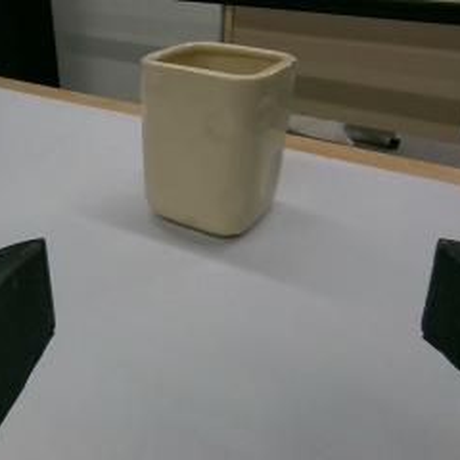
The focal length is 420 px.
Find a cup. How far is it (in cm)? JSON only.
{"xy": [217, 85], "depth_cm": 22.3}
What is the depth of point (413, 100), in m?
1.268
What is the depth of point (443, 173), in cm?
42.1
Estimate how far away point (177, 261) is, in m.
0.262
